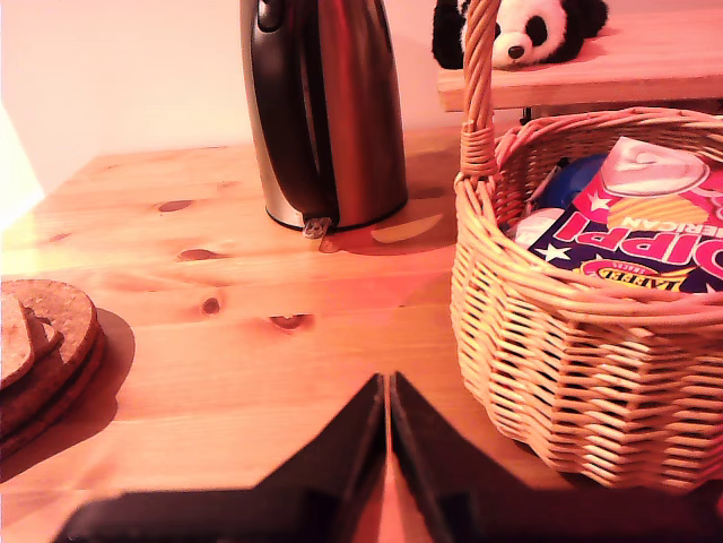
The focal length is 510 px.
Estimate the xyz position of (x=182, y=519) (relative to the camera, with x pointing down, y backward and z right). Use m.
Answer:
(0.025, -0.055, -0.020)

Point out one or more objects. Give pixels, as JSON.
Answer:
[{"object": "straw basket", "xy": [588, 352]}, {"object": "wooden table", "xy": [225, 273]}, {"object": "steel kettle", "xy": [329, 113]}]

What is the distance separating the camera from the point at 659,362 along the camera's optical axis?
0.585 ft

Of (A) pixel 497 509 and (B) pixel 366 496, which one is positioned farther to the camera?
(B) pixel 366 496

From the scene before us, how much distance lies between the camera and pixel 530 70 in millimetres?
453

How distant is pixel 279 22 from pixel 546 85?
0.730 feet

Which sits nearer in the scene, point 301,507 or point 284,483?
point 301,507

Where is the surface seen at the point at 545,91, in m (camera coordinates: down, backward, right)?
(-0.159, -0.429, 0.142)

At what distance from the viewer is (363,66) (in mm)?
379

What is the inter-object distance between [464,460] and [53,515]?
0.802 feet

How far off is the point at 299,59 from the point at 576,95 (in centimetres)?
22.8

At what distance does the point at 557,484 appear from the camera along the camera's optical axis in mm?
231

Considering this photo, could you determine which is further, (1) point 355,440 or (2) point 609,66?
(2) point 609,66

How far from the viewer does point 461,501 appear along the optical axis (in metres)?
0.062

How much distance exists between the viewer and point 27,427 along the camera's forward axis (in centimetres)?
27.3

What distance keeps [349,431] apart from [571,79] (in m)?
0.413

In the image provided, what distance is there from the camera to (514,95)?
1.433ft

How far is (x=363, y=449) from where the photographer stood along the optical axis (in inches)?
3.65
